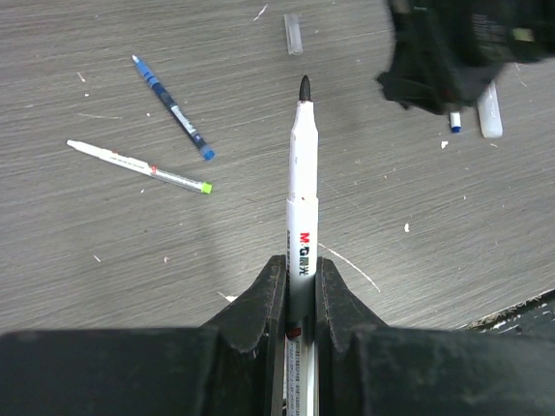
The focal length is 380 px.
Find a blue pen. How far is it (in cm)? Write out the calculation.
Location: (146, 74)
Edges: (133, 55), (211, 158)
Size in pixels = sqrt((211 - 133)**2 + (158 - 55)**2) = 129 px
Physical size ~ 12.1 cm
Depth = focal length * physical size / size in pixels = 380 * 12.1 / 129 = 35.6 cm
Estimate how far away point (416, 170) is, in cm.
40.5
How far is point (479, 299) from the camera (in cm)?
40.0
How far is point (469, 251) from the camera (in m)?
0.406
